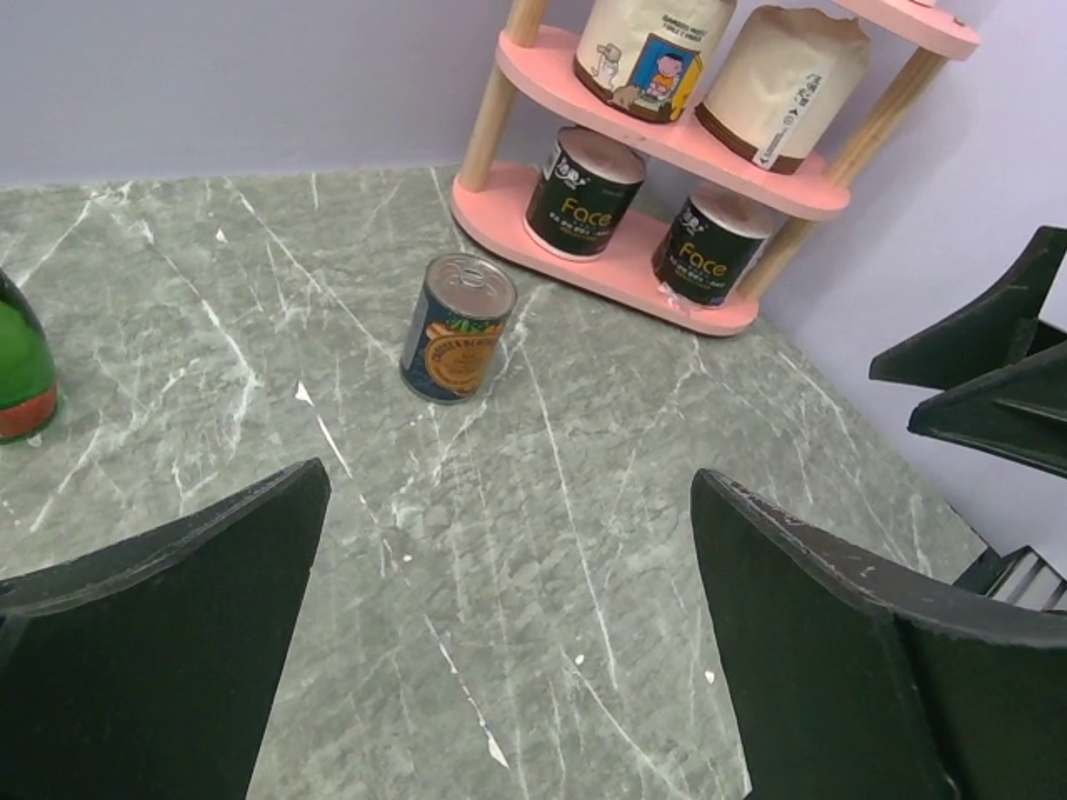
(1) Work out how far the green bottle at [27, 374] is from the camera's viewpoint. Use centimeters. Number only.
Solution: 39
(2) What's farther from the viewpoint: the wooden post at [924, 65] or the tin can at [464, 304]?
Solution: wooden post
